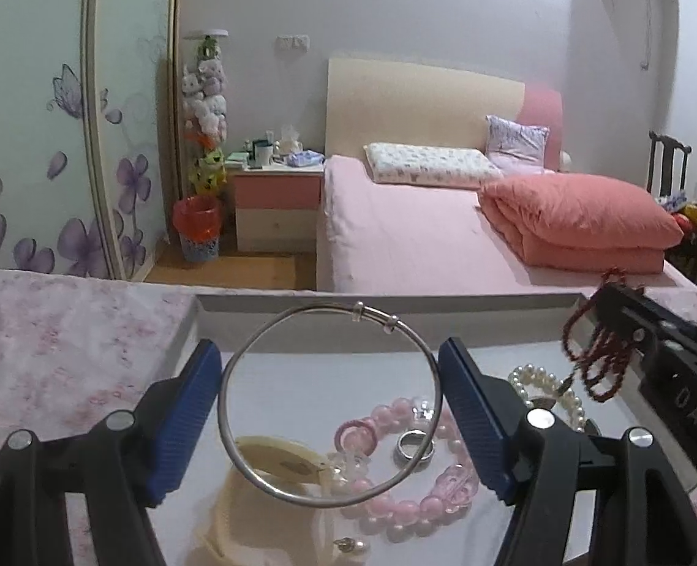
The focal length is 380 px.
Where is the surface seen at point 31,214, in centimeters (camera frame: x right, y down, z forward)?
(-96.6, -18.5, 83.2)

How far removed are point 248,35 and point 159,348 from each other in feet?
6.70

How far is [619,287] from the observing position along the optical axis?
0.458ft

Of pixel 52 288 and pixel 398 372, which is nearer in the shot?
pixel 398 372

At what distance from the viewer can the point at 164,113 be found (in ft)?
5.64

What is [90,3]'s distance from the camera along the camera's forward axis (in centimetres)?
82.3

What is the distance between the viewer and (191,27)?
5.303 ft

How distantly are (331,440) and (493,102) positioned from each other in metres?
2.20

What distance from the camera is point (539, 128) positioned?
193.5cm

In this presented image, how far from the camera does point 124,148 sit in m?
1.35

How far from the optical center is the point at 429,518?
0.15 meters

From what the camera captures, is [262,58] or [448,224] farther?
[262,58]

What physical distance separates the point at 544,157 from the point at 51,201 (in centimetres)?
251.2

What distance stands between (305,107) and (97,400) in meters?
2.02

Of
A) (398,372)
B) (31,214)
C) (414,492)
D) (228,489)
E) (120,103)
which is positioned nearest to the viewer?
(228,489)

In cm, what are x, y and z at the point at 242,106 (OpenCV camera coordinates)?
(-59.3, -98.0, 188.5)

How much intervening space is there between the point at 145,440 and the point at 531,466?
83 millimetres

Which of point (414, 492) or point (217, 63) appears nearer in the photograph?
point (414, 492)

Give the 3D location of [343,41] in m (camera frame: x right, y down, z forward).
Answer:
(-0.013, -1.309, 1.748)

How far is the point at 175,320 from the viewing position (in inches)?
11.15

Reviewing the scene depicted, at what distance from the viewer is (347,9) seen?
1658 mm

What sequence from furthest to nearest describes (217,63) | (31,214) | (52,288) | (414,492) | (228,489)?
(217,63)
(31,214)
(52,288)
(414,492)
(228,489)

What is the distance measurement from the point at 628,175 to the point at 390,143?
1945 mm
